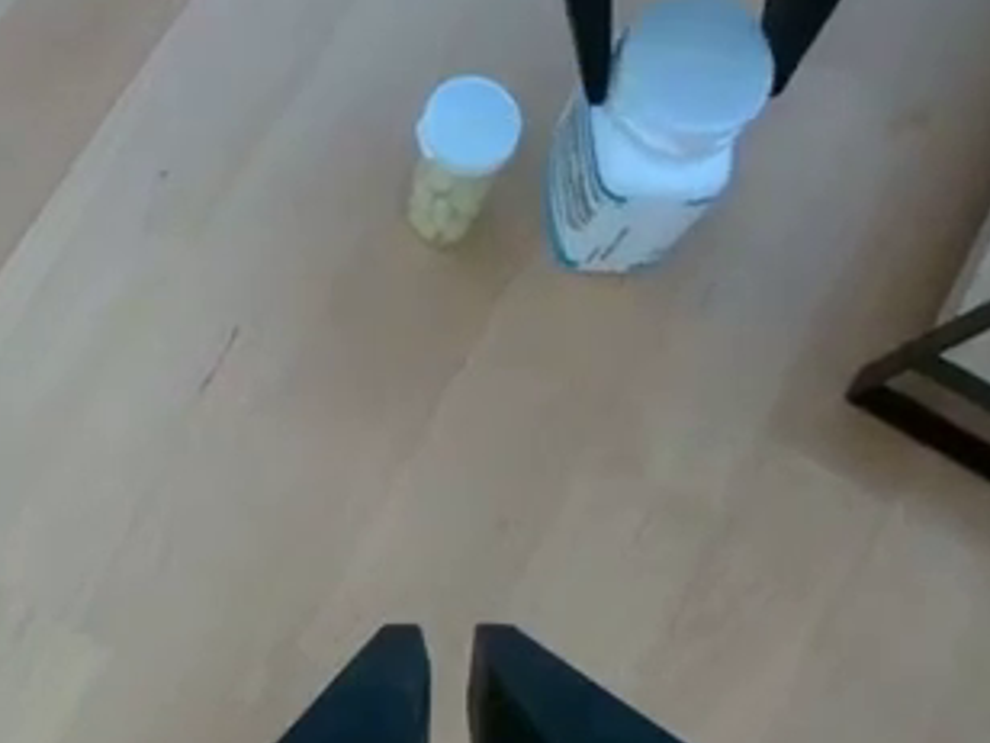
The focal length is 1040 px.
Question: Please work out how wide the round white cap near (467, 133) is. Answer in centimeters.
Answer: 2.6 centimeters, roughly.

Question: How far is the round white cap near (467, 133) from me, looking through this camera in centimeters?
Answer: I'd say 27.8 centimeters.

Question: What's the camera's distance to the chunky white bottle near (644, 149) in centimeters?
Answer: Approximately 27.5 centimeters.

